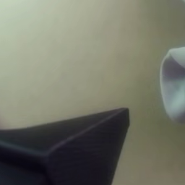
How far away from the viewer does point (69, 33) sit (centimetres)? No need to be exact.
18 cm.
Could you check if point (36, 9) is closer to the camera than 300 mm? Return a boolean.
True
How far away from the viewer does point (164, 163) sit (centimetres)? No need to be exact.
15 cm.
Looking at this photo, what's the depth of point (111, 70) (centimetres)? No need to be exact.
16 cm.
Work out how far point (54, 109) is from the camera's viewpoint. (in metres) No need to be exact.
0.19 m.
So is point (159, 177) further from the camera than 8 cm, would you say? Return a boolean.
True
